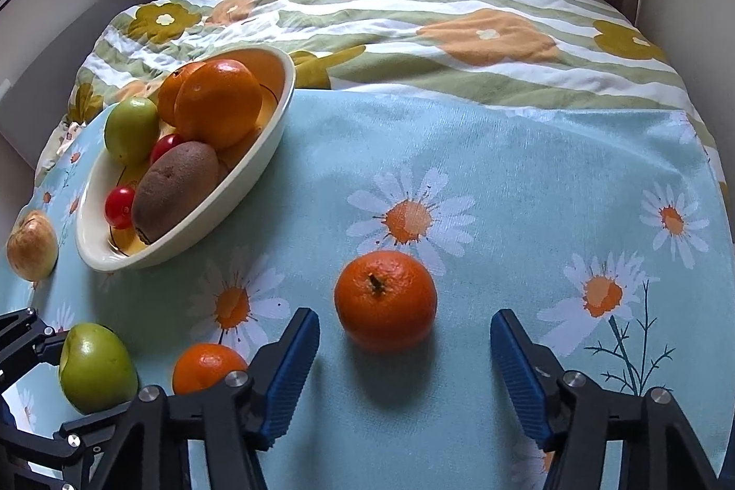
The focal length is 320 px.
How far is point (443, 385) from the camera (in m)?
0.115
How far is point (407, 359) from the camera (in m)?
0.121
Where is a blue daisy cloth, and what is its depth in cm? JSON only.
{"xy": [506, 170], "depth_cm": 16.0}
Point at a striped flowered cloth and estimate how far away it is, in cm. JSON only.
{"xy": [402, 19], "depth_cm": 61.1}
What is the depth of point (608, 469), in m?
0.085
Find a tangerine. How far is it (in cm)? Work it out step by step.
Position in the image: (385, 300)
Edge pixels: (369, 252), (403, 349)
Size in the image = √((403 − 369)² + (349 − 252)²) = 103 px
Physical size ≈ 3.7 cm
Distance = focal length × physical size ÷ size in the image = 320 × 3.7 ÷ 103 = 11.5 cm
